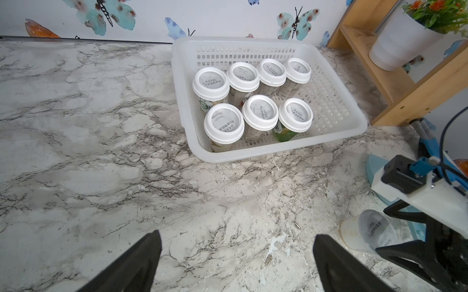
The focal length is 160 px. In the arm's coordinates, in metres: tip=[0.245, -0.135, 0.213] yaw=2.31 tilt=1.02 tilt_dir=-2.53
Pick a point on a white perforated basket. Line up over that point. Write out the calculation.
White perforated basket: pixel (280, 146)
Where the gripper would land: (210, 249)
Offset right in the image ≈ 0.088 m
Offset up in the image ≈ 0.127 m
Image right, in the arm's axes = (cos(yaw), sin(yaw)) = (cos(2.31), sin(2.31)) = (-0.674, 0.739)
Image up, in the arm's axes = (-sin(yaw), cos(yaw)) = (-0.739, -0.674)
Move = offset right × image right + offset up × image up = 0.088 × (-0.674, 0.739) + 0.127 × (-0.739, -0.674) = (-0.153, -0.021) m
Target = tip + move = (0.245, -0.135) + (-0.153, -0.021) = (0.092, -0.156) m
Distance to move = √((-0.153)² + (-0.021)²) = 0.154 m
Lined up already (within 0.02 m)? 0.154 ≥ 0.02, so no
